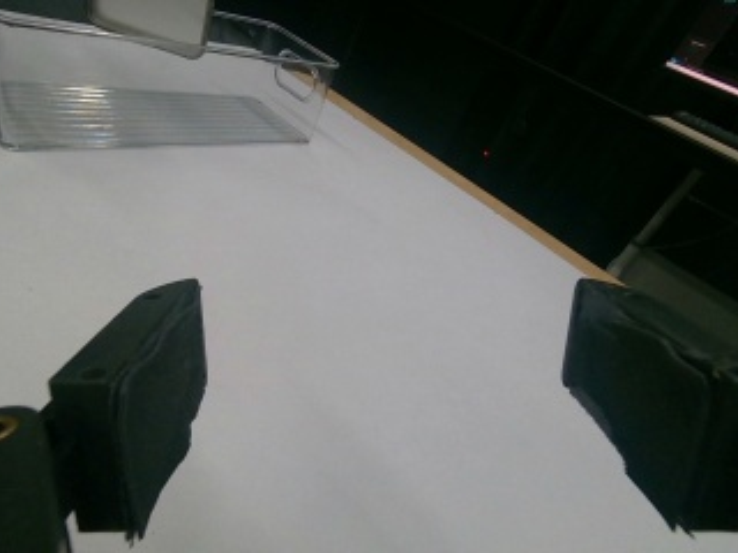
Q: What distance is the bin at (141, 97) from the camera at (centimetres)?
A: 34.8 centimeters
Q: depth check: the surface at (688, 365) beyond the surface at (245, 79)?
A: No
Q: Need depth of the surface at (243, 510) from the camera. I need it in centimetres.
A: 16.8 centimeters
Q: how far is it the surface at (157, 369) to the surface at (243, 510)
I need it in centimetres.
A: 11.9 centimeters
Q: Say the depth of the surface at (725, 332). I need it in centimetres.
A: 152.3 centimeters
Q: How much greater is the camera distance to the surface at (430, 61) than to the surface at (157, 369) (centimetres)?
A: 142.5 centimeters
